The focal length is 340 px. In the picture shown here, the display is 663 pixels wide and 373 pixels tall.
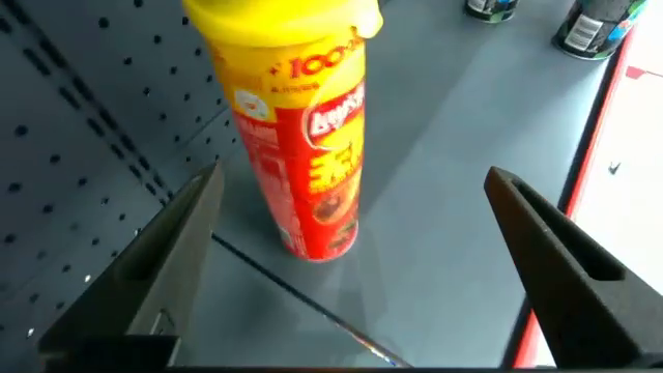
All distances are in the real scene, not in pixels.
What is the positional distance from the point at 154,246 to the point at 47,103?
0.559 feet

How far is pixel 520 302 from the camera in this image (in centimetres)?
25.2

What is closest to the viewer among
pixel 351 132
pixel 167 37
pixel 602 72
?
pixel 351 132

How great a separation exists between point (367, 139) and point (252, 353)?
0.22 metres

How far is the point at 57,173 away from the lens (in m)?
0.21

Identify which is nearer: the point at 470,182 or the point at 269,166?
the point at 269,166

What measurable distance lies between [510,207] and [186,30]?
24.0cm

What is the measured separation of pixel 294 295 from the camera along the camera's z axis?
26.6cm

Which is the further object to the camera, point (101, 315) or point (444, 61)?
point (444, 61)

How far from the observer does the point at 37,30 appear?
174 mm

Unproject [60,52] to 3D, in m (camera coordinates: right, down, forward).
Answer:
(-0.151, -0.081, 0.186)

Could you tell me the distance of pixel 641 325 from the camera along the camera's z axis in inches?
2.73

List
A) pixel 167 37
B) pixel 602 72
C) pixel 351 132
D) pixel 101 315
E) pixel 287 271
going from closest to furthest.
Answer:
pixel 101 315, pixel 351 132, pixel 167 37, pixel 287 271, pixel 602 72

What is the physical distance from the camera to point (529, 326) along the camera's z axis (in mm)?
244

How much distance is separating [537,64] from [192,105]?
1.273 feet

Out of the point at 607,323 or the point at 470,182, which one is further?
the point at 470,182

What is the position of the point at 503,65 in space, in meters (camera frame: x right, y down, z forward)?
(0.205, -0.157, 0.402)

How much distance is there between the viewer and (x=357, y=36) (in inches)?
4.95

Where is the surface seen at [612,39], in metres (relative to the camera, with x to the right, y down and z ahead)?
(0.310, -0.174, 0.371)

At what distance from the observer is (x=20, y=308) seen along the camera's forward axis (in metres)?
0.23

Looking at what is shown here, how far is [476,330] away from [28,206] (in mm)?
308

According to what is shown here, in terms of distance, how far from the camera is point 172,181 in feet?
0.96

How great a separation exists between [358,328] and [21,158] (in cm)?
23.9
